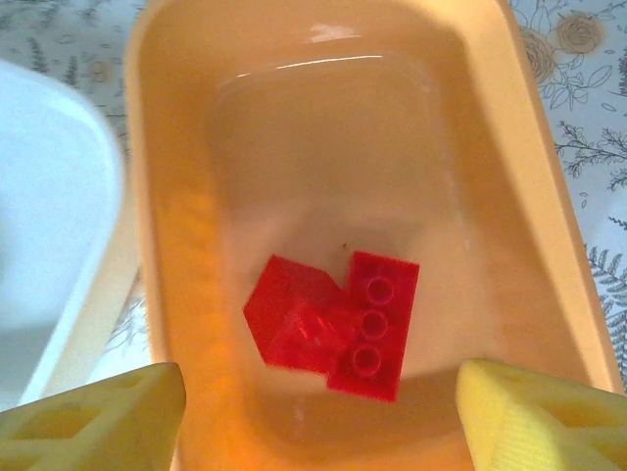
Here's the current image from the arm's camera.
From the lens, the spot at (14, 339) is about 0.191 m away.
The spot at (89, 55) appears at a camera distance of 0.222 m.
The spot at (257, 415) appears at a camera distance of 0.187 m.
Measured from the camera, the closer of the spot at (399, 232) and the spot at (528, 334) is the spot at (528, 334).
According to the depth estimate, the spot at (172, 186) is 0.166 m from the camera.
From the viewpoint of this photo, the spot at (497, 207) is 0.186 m away.
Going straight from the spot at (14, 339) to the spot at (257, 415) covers 0.129 m.
